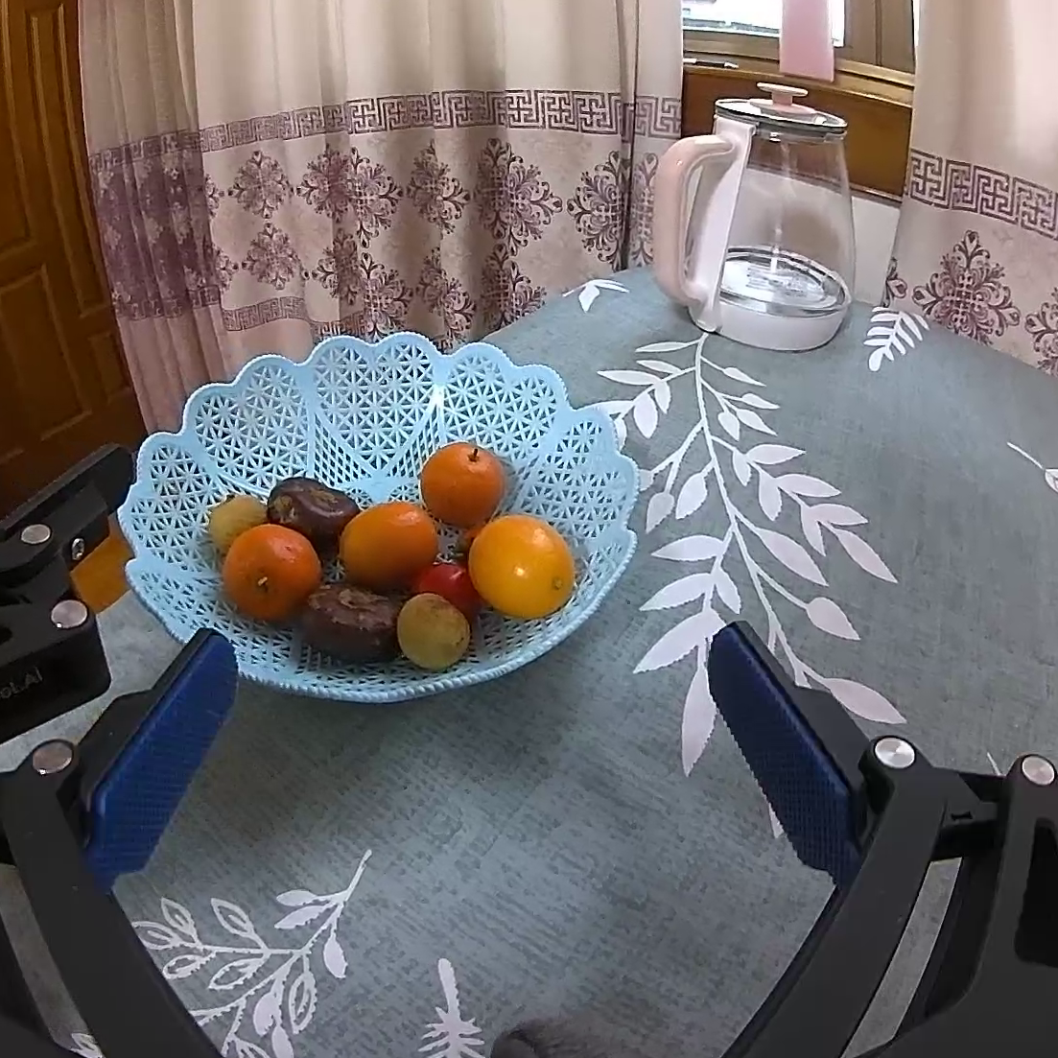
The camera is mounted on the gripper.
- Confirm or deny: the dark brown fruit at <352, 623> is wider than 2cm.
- Yes
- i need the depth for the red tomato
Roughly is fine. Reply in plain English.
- Somewhere near 23cm.
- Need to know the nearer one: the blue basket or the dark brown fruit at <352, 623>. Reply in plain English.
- Looks like the dark brown fruit.
